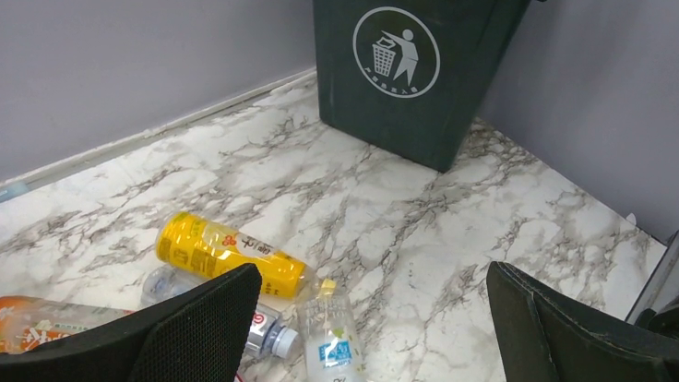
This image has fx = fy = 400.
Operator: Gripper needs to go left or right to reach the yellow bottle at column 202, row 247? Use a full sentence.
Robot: To line up with the yellow bottle at column 202, row 247, the gripper must shift left.
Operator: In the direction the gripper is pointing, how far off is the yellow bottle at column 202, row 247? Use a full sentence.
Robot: The gripper's remaining advance to be level with the yellow bottle at column 202, row 247 is 19.7 cm.
